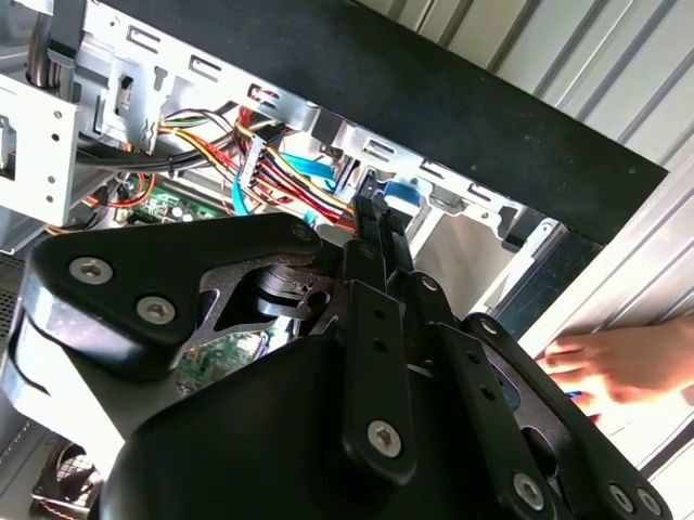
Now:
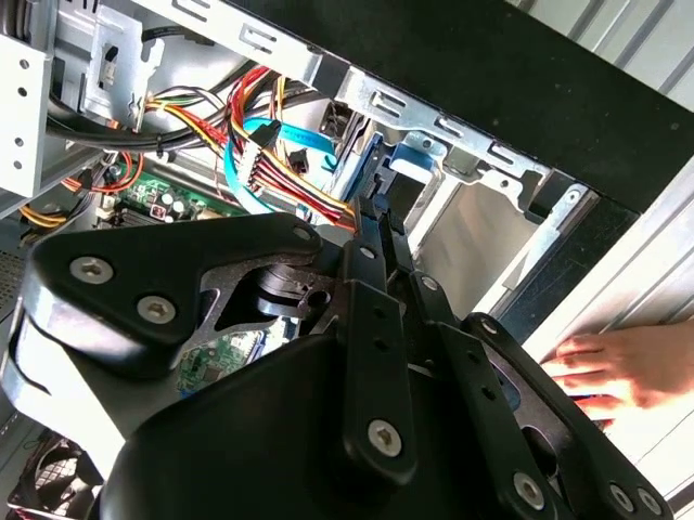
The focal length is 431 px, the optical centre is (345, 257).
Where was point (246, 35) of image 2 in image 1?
[253, 92]
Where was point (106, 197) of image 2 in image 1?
[120, 210]
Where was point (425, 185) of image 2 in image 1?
[413, 217]
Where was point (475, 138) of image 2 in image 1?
[456, 179]
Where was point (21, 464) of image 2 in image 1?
[42, 458]
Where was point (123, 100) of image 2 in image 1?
[137, 125]
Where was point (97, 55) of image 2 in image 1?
[113, 85]
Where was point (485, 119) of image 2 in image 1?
[464, 165]
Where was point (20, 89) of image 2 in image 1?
[53, 135]
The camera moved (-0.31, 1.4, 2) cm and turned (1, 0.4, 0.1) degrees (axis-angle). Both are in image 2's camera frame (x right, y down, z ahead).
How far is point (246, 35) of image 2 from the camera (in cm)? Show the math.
Match in image 1: (253, 92)
Lens distortion: small
With the camera's turn undone = (253, 92) rotated by (-1, -0.4, -0.1) degrees = (250, 100)
Parallax in y = 100 - 35 = 65 px
Pixels from centre = 100 - 257 = -157 px
Depth = (focal length × move down - pixels from centre × move ahead) / parallax = (431 × 1.4 - (-157) × 2) / 65 = (603.4 - (-314)) / 65 = 917.4 / 65 = 14.1 cm
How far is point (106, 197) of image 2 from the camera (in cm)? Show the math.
Match in image 1: (120, 210)
Lens distortion: small
With the camera's turn undone = (120, 210) rotated by (-1, -0.4, -0.1) degrees = (116, 218)
Parallax in y = 218 - 197 = 21 px
Pixels from centre = 218 - 257 = -39 px
Depth = (focal length × move down - pixels from centre × move ahead) / parallax = (431 × 1.4 - (-39) × 2) / 21 = (603.4 - (-78)) / 21 = 681.4 / 21 = 32.4 cm
